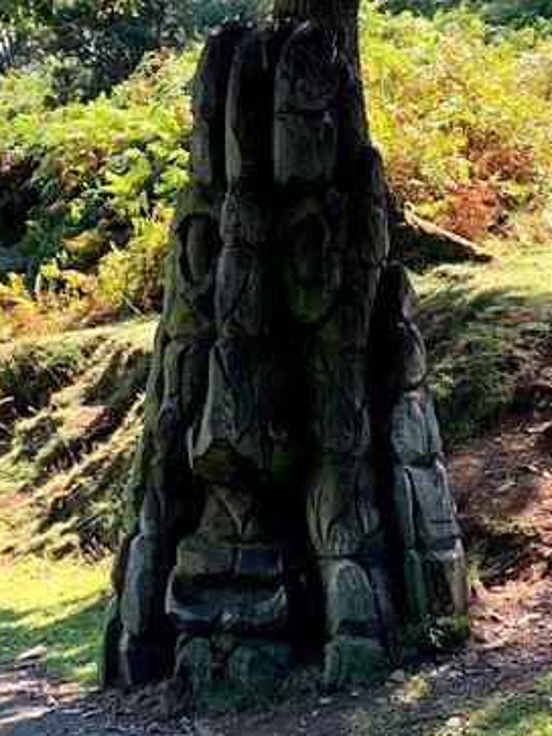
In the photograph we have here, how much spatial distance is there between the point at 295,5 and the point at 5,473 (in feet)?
21.9

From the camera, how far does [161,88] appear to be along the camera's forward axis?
2127 cm

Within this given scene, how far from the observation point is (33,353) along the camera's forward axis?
595 inches

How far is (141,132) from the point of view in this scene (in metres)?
19.1

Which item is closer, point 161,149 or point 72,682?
point 72,682

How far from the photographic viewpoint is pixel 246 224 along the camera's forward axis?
688cm

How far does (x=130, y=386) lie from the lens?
13333 mm

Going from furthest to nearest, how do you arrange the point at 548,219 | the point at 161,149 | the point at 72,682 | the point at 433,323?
1. the point at 161,149
2. the point at 548,219
3. the point at 433,323
4. the point at 72,682

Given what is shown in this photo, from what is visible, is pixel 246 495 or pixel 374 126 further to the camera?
pixel 374 126

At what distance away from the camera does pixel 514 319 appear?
9970 millimetres

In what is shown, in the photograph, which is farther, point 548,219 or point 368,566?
point 548,219

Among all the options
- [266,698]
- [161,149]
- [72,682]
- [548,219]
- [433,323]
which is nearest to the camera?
[266,698]

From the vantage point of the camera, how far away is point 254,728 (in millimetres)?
6371

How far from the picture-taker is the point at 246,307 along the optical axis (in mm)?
6925

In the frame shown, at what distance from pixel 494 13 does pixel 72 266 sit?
11.7 meters

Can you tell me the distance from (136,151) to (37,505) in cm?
720

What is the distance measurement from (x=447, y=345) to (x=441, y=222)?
120 inches

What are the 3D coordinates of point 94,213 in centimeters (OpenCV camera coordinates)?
(-248, -211, 1857)

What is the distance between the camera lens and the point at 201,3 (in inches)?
2015

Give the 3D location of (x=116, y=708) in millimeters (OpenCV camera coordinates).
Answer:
(-816, 1747, 6986)

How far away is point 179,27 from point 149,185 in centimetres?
3171

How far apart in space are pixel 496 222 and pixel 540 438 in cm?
487

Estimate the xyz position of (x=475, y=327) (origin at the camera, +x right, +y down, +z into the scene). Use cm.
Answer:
(148, -30, 1003)
